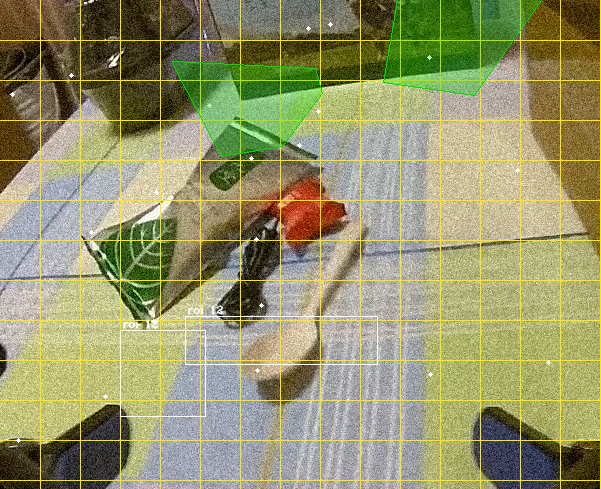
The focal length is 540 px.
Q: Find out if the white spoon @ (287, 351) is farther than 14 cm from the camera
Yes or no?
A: Yes.
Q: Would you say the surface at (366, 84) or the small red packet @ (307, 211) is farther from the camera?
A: The surface at (366, 84).
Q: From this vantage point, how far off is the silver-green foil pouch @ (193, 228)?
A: About 38.6 cm.
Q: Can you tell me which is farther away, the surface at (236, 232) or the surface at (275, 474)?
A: The surface at (236, 232).
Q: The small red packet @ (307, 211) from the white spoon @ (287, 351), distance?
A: About 11.6 cm.
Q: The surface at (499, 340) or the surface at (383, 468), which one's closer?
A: The surface at (383, 468).
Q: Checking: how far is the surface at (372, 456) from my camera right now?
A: About 24.7 cm.
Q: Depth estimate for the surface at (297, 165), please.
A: About 44.4 cm.
